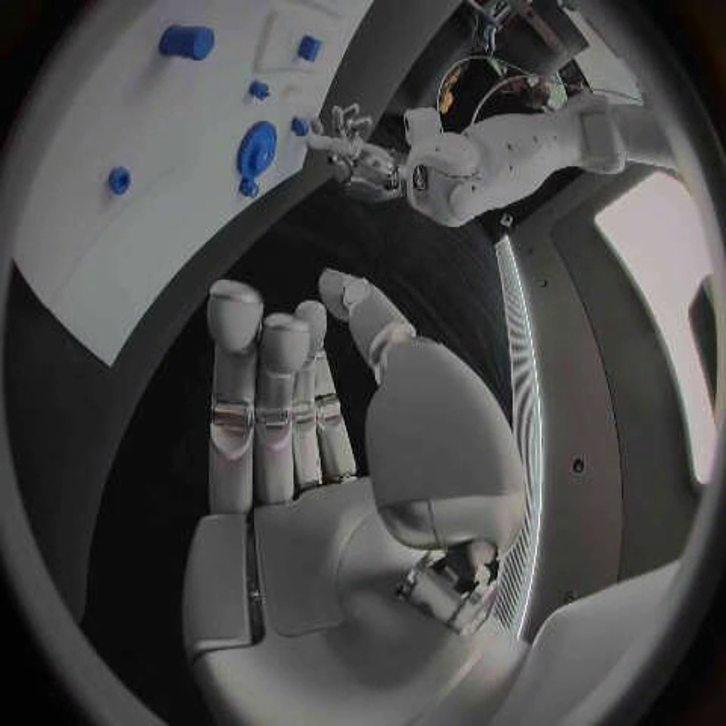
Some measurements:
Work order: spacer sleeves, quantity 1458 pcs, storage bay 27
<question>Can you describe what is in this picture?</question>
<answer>A wide, round fisheye view shows a pale robotic hand up close, another robotic arm and hand further off, and a white surface with blue parts on it, including one shaped like a gear.</answer>
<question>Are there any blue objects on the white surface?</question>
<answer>Yes, several blue objects are on the white surface.</answer>
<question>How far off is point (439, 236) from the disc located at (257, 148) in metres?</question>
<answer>1.86 metres</answer>
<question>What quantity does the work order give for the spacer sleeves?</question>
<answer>1458 pcs</answer>
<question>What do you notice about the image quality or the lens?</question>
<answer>The picture has strong fisheye distortion with dark corners around a round view.</answer>
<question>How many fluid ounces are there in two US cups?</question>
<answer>Two US cups equal 16 US fluid ounces.</answer>
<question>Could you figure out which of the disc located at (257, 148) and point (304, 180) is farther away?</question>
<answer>Point (304, 180)</answer>
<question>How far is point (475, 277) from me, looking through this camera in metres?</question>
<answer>1.84 metres</answer>
